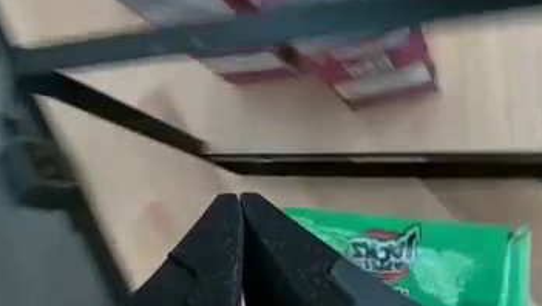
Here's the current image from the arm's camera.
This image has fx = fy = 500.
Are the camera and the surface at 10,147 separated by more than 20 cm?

Yes

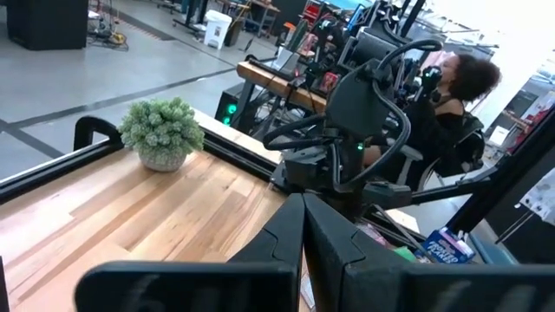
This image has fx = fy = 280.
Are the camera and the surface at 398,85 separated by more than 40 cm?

No

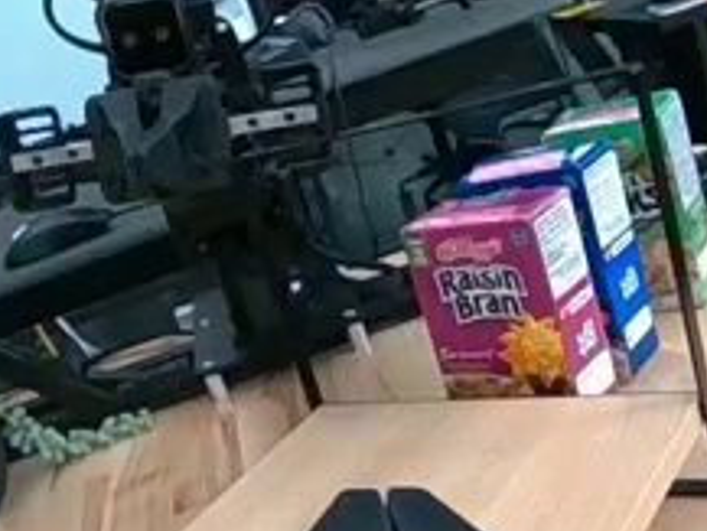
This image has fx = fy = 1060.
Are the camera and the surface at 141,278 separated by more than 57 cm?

Yes

